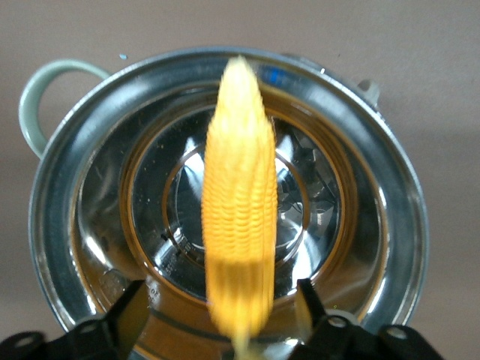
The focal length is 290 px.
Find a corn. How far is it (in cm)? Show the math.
Pixel: (238, 196)
Opposite edges: (202, 206), (276, 206)
Size in the image = 276 - 202 = 74 px
Real size ≈ 4.5 cm
Depth = focal length · real size / size in the image = 290 · 4.5 / 74 = 17.6 cm
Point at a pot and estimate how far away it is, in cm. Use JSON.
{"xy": [114, 220], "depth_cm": 22.7}
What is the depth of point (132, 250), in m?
0.243
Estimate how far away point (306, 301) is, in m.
0.127
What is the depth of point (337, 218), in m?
0.280
